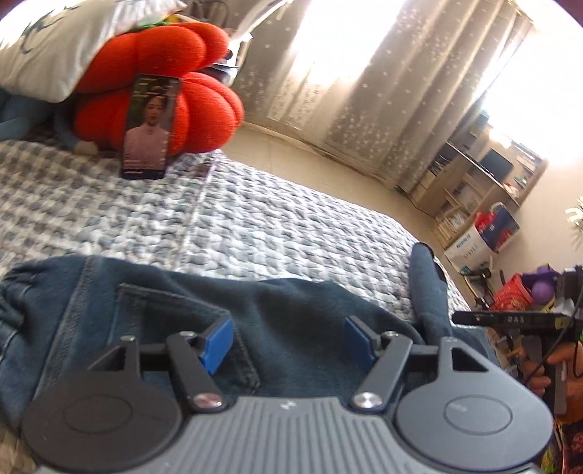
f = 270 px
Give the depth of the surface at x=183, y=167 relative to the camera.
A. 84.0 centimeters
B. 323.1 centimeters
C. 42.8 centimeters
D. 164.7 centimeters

C. 42.8 centimeters

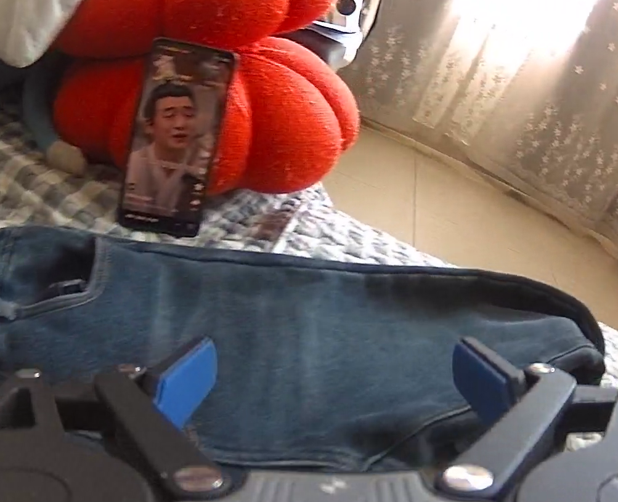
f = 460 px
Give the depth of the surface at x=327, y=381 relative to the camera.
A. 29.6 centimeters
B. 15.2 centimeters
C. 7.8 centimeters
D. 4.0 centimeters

A. 29.6 centimeters

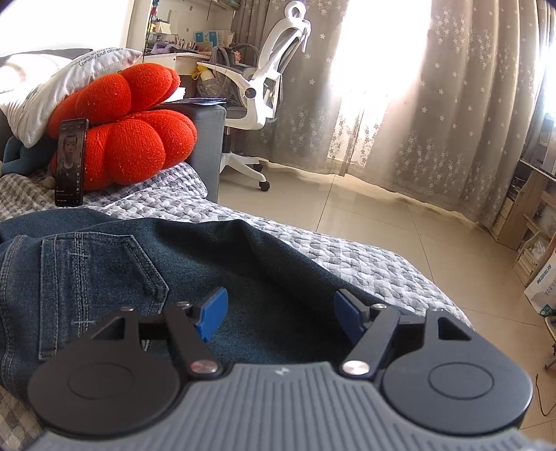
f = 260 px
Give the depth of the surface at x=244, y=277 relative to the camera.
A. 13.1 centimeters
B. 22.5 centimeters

B. 22.5 centimeters

